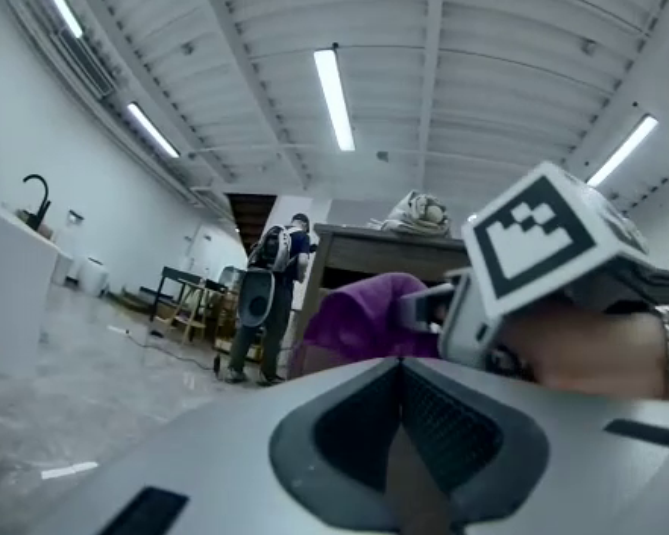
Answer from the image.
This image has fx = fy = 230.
(1) Looking at this photo, what's the depth of the cloth located at x=357, y=317? Measure in cm.
Solution: Depth: 21 cm.
(2) Distance to pixel x=185, y=217 exceeds distance to pixel x=380, y=134 by how much? Measure in cm.
Solution: 227 cm farther.
(3) Estimate the distance between the camera and pixel x=287, y=78. Measure in cm.
Solution: Estimated at 208 cm.
(4) Checking: how far is pixel x=504, y=97 from my camera right now? Measure in cm.
Solution: Approximately 148 cm.
(5) what is the distance from camera to pixel x=346, y=115 minus the distance to pixel x=448, y=52
Measure in cm.
Solution: Roughly 71 cm farther from the camera.
(6) distance camera pixel x=202, y=179
Measure in cm.
Solution: Around 440 cm.
